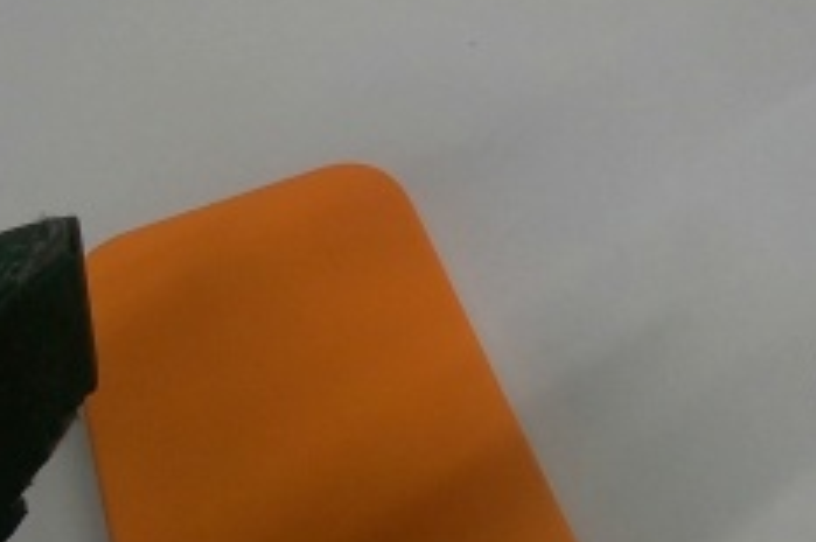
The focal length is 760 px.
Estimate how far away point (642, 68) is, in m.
0.20
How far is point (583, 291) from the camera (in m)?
0.17
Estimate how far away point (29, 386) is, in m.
0.07
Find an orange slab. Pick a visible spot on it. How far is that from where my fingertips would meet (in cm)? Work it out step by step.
Where the fingertips would meet: at (457, 246), depth ~ 11.4 cm
Orange slab: at (323, 480), depth ~ 13.8 cm
Forward = object depth - fingertip depth = 13.8 - 11.4 = 2.4 cm
Right of the fingertips ~ -2.2 cm
Down from the fingertips ~ 4.4 cm
Total distance = sqrt(forward**2 + right**2 + down**2) = sqrt(2.4**2 + (-2.2)**2 + 4.4**2) = 5.5 cm
